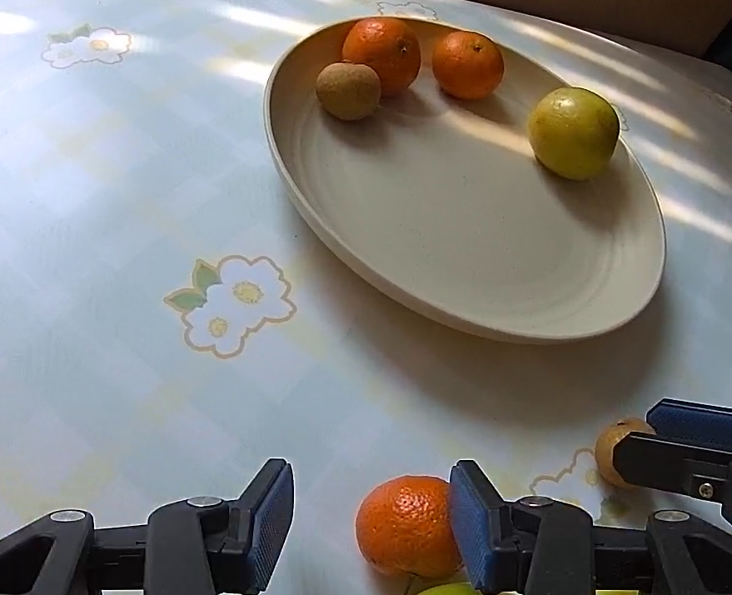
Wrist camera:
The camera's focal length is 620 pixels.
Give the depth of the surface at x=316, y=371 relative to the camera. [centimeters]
about 21 cm
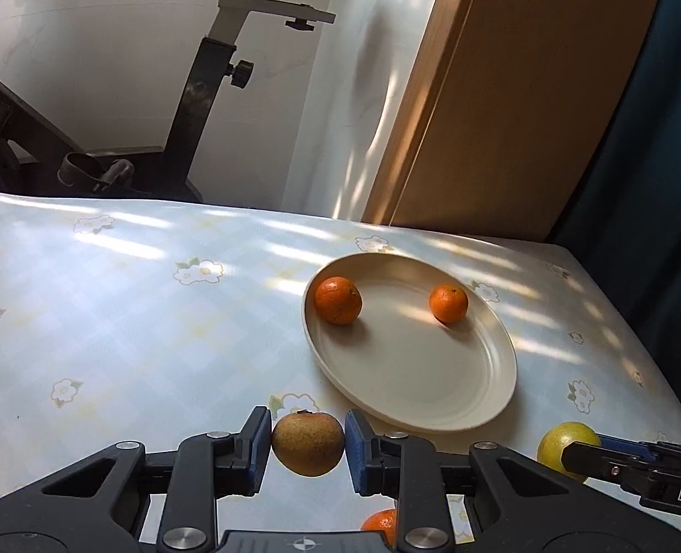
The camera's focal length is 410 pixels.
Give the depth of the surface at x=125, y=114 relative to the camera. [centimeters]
about 88 cm
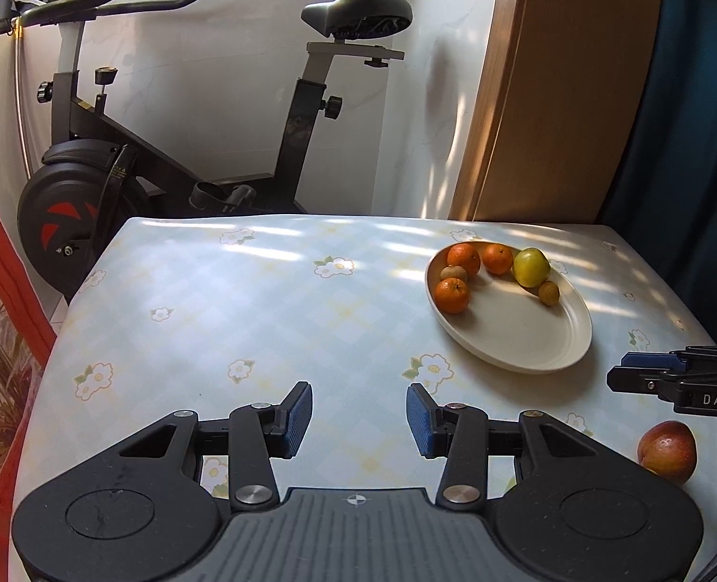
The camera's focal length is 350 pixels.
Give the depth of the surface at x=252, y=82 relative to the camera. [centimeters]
about 85 cm
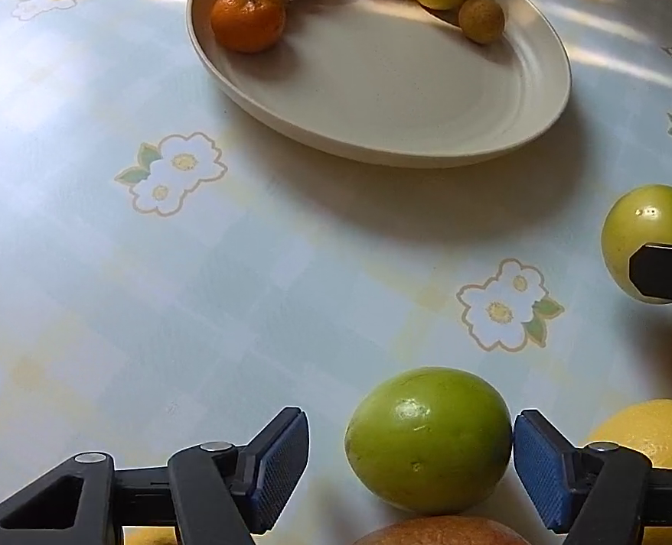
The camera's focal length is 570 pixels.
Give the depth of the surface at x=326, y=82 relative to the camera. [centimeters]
about 27 cm
